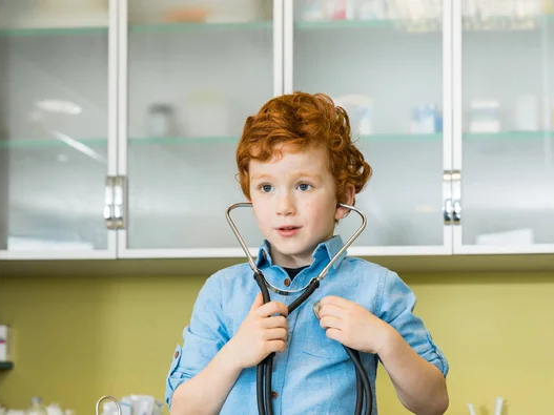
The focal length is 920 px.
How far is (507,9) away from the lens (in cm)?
242

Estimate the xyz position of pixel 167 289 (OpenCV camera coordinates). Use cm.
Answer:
(-33, 24, 273)

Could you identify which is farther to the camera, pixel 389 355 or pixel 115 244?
pixel 115 244

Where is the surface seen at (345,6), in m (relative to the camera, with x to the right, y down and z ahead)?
(0.18, -0.54, 2.47)

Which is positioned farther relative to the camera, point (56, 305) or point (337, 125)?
point (56, 305)

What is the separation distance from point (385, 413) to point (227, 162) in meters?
0.85

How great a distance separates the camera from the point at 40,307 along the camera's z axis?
9.17 feet

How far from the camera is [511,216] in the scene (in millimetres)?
2346

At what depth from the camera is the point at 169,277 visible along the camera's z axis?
274 centimetres

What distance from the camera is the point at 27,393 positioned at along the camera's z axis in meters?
2.76

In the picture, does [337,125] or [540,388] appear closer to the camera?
[337,125]

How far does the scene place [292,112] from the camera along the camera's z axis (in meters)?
1.28

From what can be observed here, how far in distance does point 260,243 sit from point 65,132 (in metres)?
0.62

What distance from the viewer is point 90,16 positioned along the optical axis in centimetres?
252

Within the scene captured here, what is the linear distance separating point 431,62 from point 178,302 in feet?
3.33

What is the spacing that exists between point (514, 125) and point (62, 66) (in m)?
1.23

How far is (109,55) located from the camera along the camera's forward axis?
8.11 ft

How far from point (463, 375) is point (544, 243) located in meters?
0.51

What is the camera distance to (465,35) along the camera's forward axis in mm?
2395

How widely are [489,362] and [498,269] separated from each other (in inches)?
10.7

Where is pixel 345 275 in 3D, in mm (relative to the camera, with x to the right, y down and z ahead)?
(96, 96, 1290)
